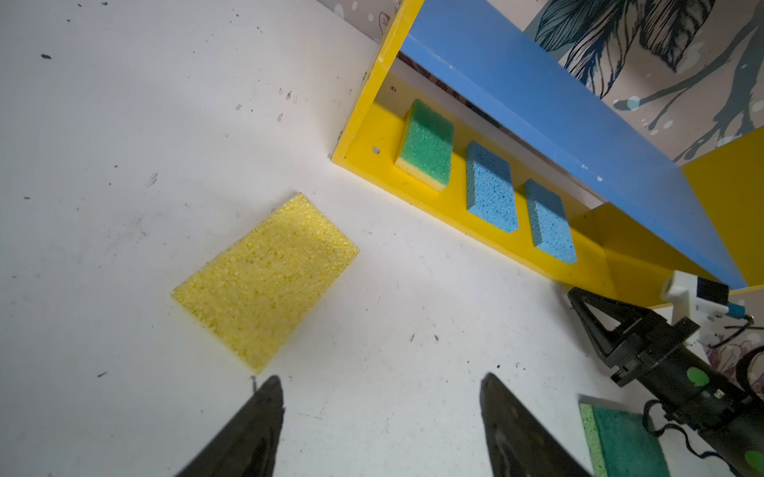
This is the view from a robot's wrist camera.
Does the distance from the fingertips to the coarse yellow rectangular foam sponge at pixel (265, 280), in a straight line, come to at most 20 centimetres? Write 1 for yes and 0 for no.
1
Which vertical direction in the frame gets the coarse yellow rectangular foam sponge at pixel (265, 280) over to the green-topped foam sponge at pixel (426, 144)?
up
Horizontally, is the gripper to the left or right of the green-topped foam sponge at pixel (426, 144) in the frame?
left
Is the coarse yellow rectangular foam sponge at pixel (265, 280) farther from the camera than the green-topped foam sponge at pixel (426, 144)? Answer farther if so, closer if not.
closer
